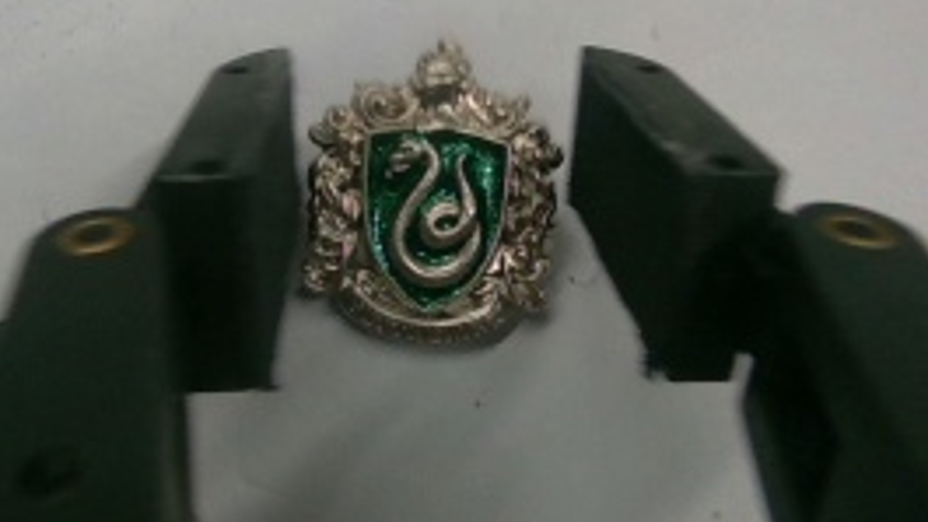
The true width of the silver-and-green snake crest badge at pixel (428, 173) is 31 mm.
In this image, the depth of the silver-and-green snake crest badge at pixel (428, 173) is roughly 92 mm.
